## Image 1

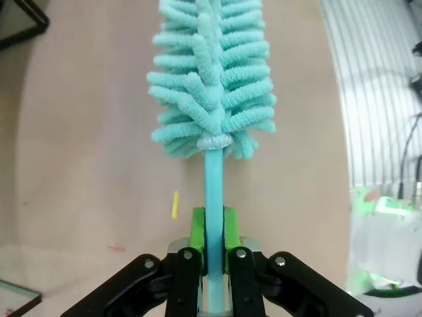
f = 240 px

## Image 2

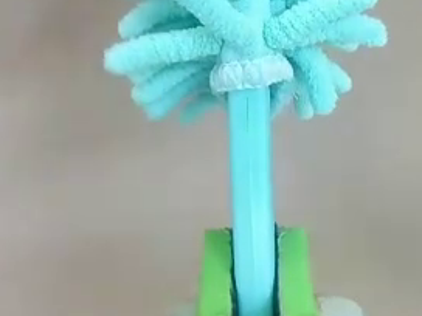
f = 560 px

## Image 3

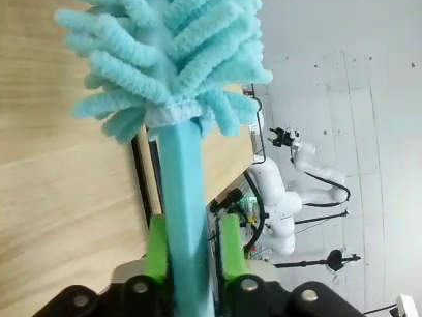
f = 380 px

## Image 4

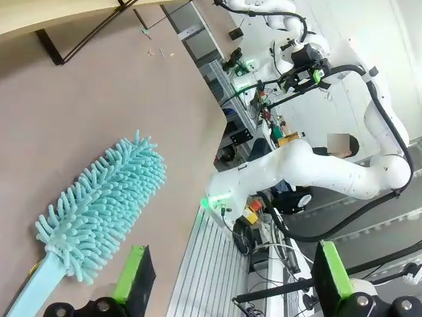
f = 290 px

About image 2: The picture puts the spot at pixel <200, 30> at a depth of 5 inches.
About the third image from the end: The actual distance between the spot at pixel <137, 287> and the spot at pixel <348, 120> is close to 9 inches.
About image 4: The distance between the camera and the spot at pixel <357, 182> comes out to 35 inches.
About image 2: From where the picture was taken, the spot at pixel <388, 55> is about 19 inches away.
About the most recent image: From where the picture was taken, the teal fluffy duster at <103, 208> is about 15 inches away.
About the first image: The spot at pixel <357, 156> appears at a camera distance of 17 inches.
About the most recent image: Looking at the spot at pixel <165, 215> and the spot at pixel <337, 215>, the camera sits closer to the spot at pixel <165, 215>.
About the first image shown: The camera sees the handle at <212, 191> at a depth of 5 inches.
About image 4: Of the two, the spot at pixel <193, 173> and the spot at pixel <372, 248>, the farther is the spot at pixel <372, 248>.
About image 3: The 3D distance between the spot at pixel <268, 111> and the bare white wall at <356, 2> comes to 51 inches.
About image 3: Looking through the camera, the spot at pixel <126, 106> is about 5 inches away.
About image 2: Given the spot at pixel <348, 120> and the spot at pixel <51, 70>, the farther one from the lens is the spot at pixel <348, 120>.
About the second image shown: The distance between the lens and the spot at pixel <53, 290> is 15 inches.
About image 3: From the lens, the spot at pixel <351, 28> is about 119 inches away.
